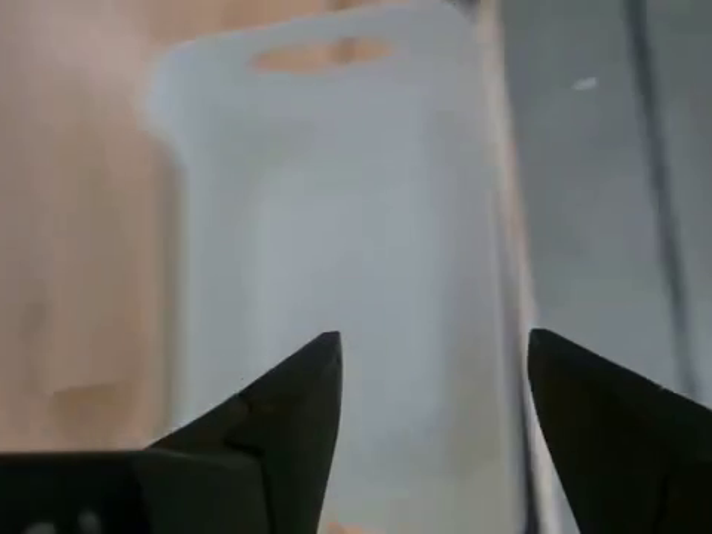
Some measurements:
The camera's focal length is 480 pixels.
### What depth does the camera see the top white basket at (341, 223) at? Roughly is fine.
About 13 in.

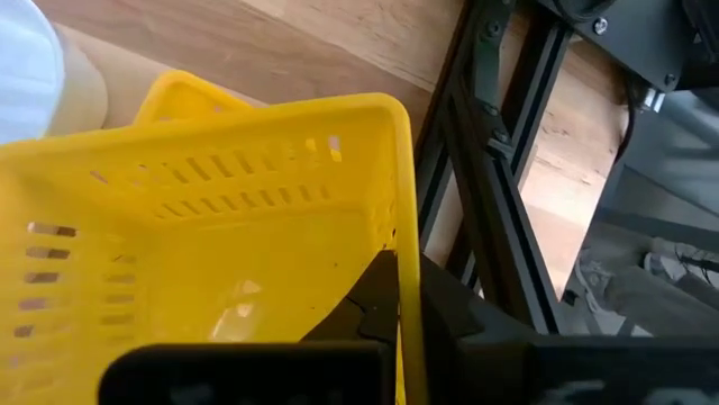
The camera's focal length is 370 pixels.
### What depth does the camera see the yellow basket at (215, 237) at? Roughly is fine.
About 7 in.

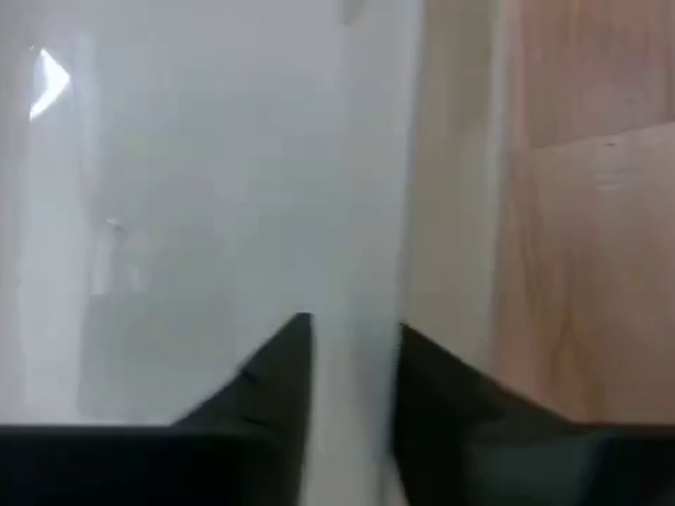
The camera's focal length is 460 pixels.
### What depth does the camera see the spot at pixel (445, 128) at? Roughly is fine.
About 6 in.

